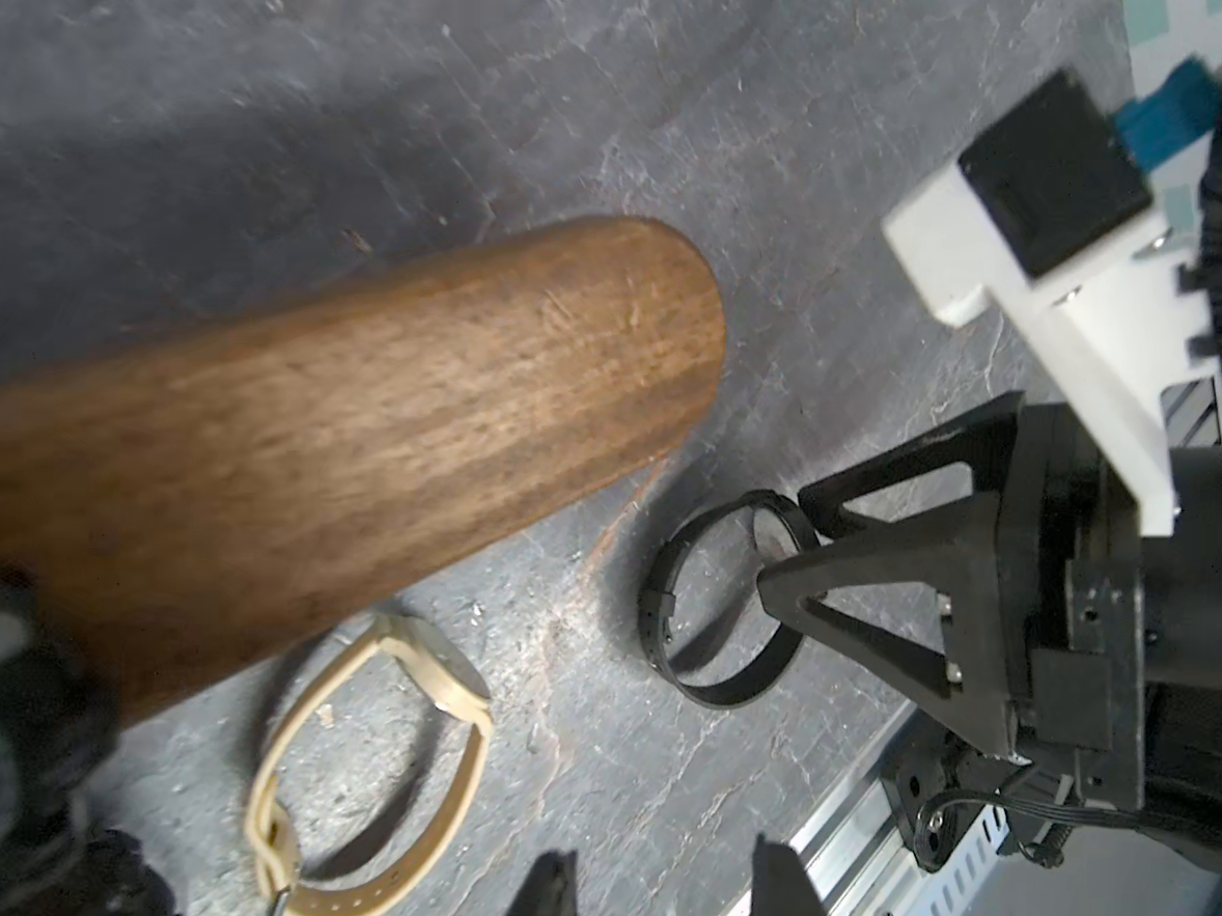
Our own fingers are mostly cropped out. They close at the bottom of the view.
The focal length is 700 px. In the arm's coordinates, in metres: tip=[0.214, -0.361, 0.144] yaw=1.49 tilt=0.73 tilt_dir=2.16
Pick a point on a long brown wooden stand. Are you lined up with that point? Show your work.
Long brown wooden stand: pixel (302, 455)
Spot straight below the gripper: (443, 702)
Gap right in the image ≈ -0.037 m
Gap up in the image ≈ 0.056 m
Image right, in the arm's axes = (cos(yaw), sin(yaw)) = (cos(1.49), sin(1.49)) = (0.081, 0.997)
Image up, in the arm's axes = (-sin(yaw), cos(yaw)) = (-0.997, 0.081)
Move = gap right × image right + gap up × image up = -0.037 × (0.081, 0.997) + 0.056 × (-0.997, 0.081) = (-0.059, -0.032) m
Goal = tip + move = (0.214, -0.361) + (-0.059, -0.032) = (0.155, -0.393) m
Distance to move = √((-0.059)² + (-0.032)²) = 0.067 m
Lined up (within 0.02 m)? 0.067 ≥ 0.02, so no
